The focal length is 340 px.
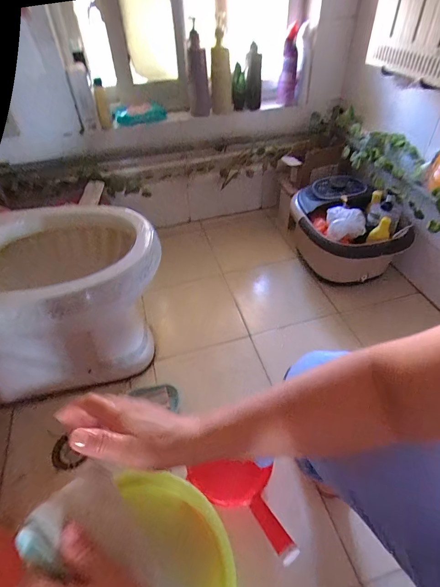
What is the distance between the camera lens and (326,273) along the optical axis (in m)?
1.121

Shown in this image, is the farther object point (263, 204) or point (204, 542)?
point (263, 204)

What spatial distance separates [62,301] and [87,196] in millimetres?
656

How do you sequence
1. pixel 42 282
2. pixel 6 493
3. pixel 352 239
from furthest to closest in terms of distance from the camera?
pixel 352 239, pixel 42 282, pixel 6 493

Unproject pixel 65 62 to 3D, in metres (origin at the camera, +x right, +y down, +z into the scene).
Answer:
(-0.489, -0.733, 1.067)

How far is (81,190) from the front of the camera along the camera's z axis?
1.135 meters

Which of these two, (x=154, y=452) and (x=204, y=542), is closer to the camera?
(x=154, y=452)

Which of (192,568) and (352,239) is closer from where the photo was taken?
(192,568)

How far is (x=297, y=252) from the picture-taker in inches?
49.49

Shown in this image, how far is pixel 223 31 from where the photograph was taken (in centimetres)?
119.1

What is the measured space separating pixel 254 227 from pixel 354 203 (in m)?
0.454

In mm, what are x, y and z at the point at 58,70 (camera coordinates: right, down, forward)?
(-488, -674, 1012)

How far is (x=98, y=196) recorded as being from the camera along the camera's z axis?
1165 mm

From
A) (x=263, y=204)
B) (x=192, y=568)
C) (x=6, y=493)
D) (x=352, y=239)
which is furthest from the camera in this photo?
(x=263, y=204)

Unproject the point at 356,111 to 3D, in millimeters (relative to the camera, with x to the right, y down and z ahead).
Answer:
(464, -619, 1143)

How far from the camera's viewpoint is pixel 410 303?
1.098m

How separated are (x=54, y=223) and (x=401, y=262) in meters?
1.004

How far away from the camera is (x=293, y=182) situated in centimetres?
135.7

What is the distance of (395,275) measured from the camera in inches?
43.48

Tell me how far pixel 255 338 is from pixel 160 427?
0.765 m

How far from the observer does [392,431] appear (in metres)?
0.302

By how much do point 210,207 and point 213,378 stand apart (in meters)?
0.850

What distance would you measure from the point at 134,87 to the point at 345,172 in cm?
81.2
